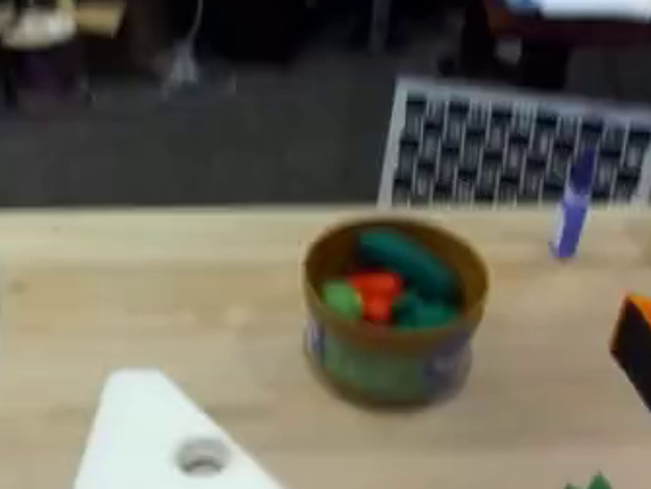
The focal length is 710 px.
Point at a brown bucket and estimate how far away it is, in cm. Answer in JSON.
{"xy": [390, 365], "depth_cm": 50.6}
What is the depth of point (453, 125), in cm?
175.0
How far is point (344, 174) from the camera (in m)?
2.62
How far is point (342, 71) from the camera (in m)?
3.31
